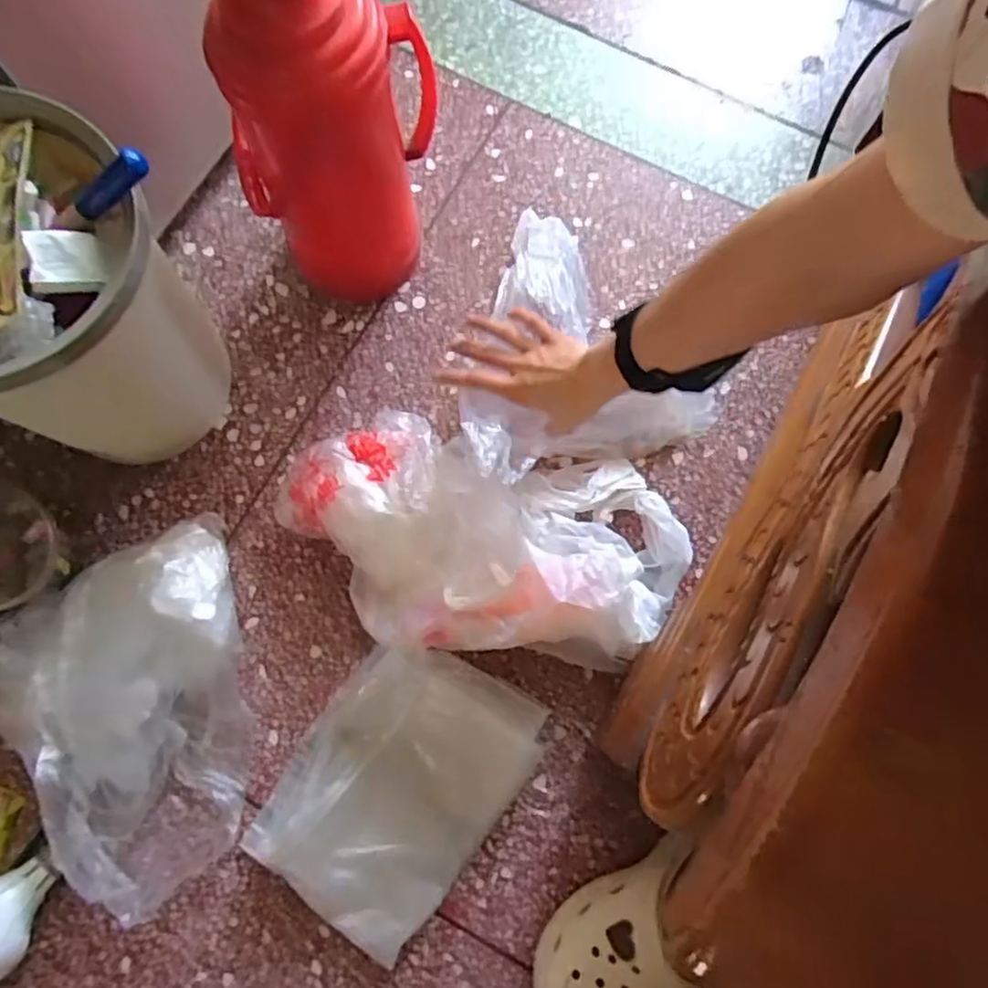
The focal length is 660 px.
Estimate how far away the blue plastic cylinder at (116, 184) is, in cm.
51.6
